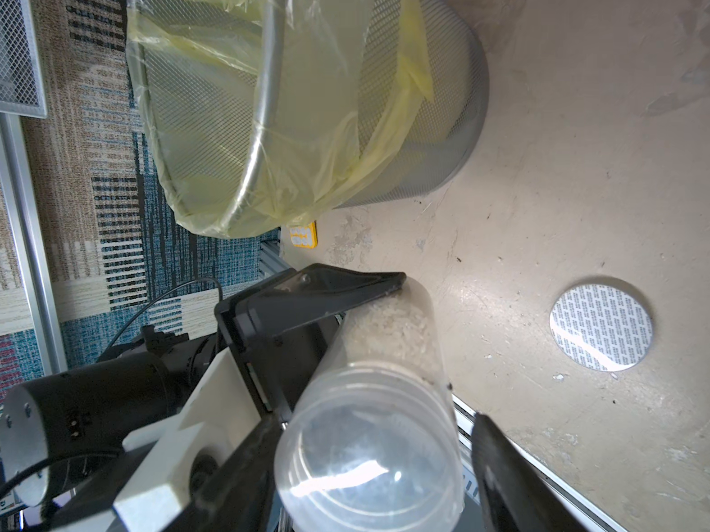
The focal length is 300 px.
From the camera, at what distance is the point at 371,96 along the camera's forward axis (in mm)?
198

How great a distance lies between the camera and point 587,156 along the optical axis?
0.276 metres

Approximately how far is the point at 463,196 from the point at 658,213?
18.6 cm

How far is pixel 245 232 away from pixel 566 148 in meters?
0.310

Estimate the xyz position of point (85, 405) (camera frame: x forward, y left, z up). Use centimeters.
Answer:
(17.0, 13.9, -6.8)

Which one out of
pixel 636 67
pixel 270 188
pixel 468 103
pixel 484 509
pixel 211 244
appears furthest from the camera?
pixel 211 244

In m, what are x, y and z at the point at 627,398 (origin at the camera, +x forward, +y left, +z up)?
(0.283, -0.272, -0.123)

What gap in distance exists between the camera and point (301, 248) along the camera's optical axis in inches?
26.26

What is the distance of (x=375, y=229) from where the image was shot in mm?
497

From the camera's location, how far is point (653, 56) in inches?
9.16

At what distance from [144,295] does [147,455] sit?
0.654 meters

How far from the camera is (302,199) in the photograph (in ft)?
0.721

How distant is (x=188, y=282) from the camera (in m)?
0.721

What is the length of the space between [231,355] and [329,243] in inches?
16.72

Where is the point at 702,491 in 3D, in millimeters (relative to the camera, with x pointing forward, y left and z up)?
(253, -315, -191)

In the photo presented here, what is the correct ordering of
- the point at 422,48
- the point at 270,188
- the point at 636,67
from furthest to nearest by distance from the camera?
the point at 636,67
the point at 422,48
the point at 270,188

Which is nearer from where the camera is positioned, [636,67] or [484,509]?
[484,509]

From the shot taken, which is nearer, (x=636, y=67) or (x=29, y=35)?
(x=636, y=67)

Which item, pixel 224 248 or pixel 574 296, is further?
pixel 224 248

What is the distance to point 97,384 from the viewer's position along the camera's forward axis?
0.179m

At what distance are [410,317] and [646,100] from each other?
0.955 ft

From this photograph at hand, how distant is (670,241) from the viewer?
243 mm

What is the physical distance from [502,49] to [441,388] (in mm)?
363
